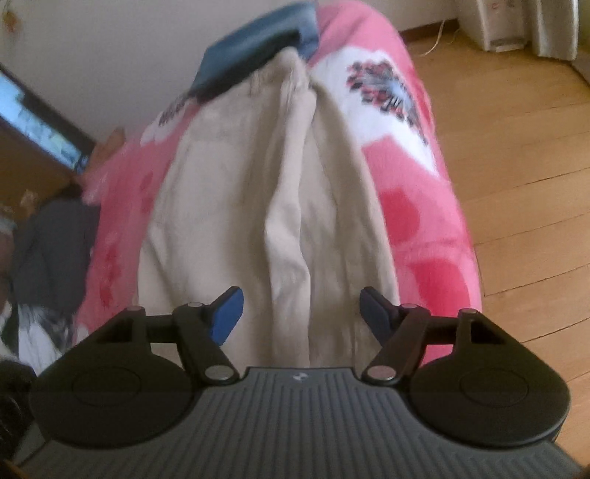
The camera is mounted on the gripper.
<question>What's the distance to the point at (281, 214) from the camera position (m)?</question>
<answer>About 0.191 metres.</answer>
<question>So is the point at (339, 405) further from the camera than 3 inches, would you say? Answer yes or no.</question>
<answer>No.</answer>
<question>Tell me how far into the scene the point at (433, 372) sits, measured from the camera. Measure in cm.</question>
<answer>About 5.7 centimetres.</answer>
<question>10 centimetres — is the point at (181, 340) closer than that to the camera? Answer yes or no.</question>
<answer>Yes.</answer>
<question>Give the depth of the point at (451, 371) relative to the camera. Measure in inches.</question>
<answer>About 2.2 inches.</answer>
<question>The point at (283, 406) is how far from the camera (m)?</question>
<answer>About 0.050 metres.</answer>
